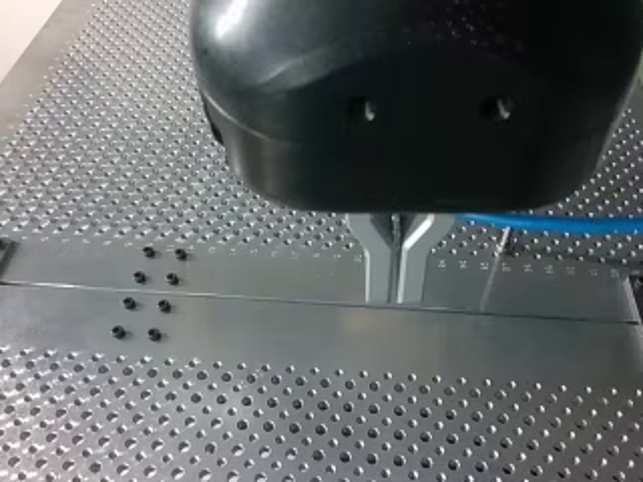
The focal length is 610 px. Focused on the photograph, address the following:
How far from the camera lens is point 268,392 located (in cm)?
48.4

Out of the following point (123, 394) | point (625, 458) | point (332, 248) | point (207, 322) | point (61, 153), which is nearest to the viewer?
point (625, 458)

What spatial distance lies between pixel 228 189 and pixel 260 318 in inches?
6.68

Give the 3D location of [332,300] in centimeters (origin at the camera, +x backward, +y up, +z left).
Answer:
(-54.4, -5.3, -1.0)

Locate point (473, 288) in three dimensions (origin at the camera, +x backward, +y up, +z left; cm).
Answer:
(-55.1, -4.3, -13.8)

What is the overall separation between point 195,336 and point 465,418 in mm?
232

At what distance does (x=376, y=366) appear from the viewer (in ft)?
1.633

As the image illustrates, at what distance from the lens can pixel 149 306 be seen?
54.3 centimetres

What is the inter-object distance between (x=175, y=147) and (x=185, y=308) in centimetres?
22.4

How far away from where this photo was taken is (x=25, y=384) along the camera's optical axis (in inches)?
19.48

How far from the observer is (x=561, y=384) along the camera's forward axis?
48.4cm

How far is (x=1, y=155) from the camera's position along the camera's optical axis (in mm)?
683

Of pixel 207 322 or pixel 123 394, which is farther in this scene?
pixel 207 322

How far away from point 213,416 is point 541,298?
0.302 meters

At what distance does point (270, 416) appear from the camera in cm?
47.0

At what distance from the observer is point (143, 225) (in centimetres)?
61.0

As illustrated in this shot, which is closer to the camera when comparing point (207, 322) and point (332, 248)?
point (207, 322)

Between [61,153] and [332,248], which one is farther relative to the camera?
[61,153]

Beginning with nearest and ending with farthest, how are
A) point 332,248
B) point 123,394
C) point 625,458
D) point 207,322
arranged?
point 625,458
point 123,394
point 207,322
point 332,248

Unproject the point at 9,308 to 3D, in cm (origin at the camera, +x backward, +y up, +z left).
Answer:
(-54.5, -5.9, 27.2)

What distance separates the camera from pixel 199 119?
724mm

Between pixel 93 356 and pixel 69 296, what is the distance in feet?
0.235

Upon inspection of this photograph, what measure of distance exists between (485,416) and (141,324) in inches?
11.65
